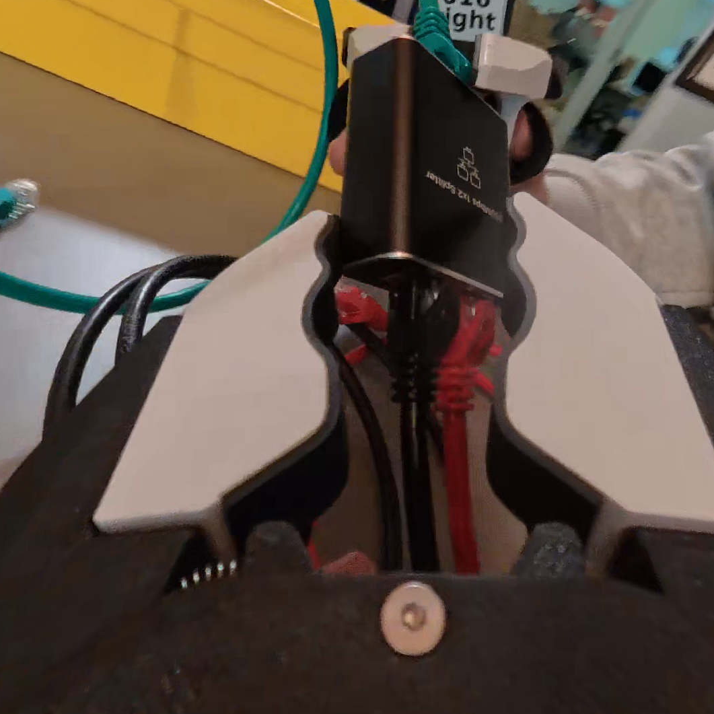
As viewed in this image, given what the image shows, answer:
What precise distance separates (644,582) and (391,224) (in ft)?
0.248

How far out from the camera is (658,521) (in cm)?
6.3

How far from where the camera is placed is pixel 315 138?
35.4 cm

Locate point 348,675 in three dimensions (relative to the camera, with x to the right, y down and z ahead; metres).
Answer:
(0.000, 0.026, 0.053)

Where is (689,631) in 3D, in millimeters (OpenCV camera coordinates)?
(31, 24, 52)

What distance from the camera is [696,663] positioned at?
0.050m

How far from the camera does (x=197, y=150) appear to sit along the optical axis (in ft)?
1.142

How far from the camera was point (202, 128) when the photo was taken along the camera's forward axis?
35.7cm

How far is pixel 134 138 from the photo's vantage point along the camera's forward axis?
327mm

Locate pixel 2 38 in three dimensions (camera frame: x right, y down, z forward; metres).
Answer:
(-0.214, -0.197, 0.325)

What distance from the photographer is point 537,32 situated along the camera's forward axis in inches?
150.74

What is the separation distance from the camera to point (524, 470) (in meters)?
0.072

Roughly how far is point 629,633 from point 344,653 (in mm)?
26

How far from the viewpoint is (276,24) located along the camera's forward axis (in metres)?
0.300
